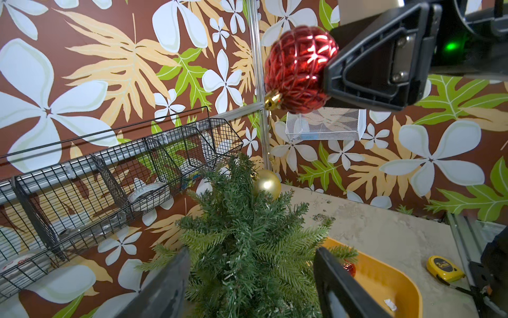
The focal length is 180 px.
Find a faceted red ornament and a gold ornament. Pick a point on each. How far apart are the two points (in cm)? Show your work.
Faceted red ornament: pixel (298, 69), depth ≈ 11.0 cm
Gold ornament: pixel (267, 182), depth ≈ 29.0 cm
Gap in the image plane ≈ 9.0 cm
Depth gap = 29.0 - 11.0 = 18.0 cm
Total distance = √(gap in the image plane² + depth gap²) = √(9.0² + 18.0²) = 20.1 cm
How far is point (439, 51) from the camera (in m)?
0.144
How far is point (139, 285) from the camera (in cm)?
53.4
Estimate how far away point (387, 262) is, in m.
0.502
